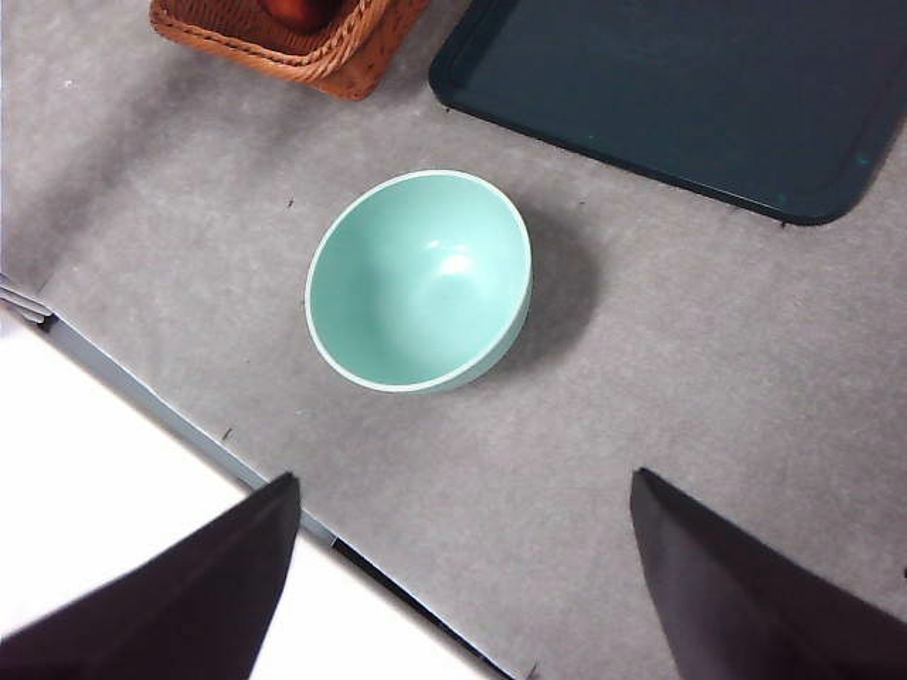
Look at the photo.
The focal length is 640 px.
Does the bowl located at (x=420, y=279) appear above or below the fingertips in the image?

Above.

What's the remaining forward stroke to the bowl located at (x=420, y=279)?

About 0.250 m.

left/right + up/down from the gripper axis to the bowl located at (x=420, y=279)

Left by 0.026 m and down by 0.029 m.

